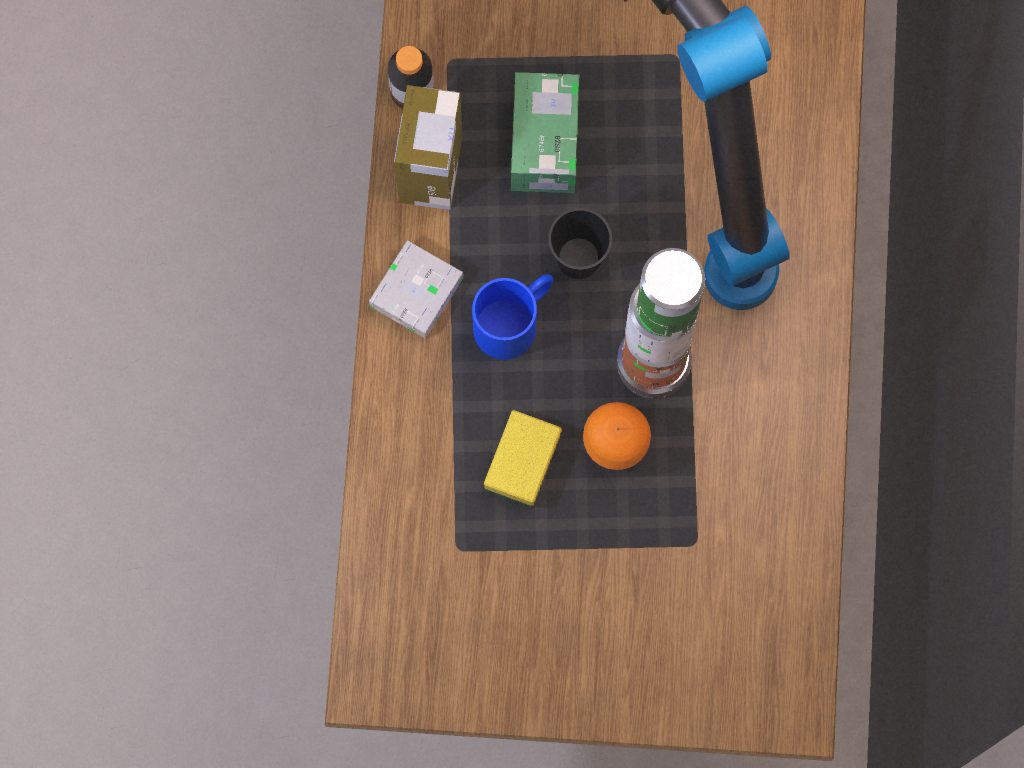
Which is nearer to the camera, would you say: the can @ (670, 292) or the point at (95, 45)? Reply in plain English.
Answer: The can @ (670, 292) is nearer the lens.
Would you say the mug @ (507, 315) sits under 20 feet away from the camera? (yes/no)
Answer: Yes.
Along the viewing direction, how far away is the box @ (428, 147) (feet)? Reply in plain English.
Answer: Maybe 10.7 feet.
